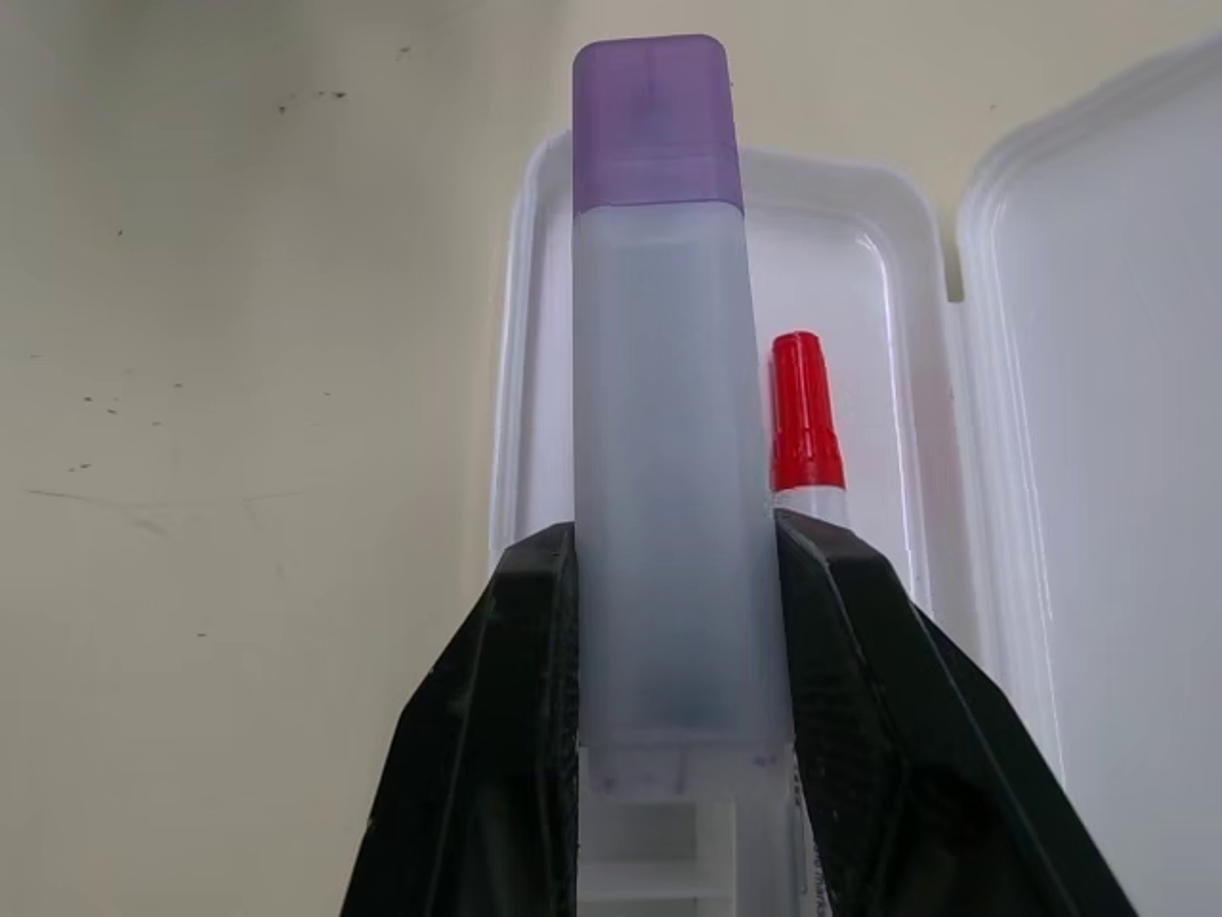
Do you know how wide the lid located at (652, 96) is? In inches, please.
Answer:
approx. 0.9 inches
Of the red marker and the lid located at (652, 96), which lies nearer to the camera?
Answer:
the lid
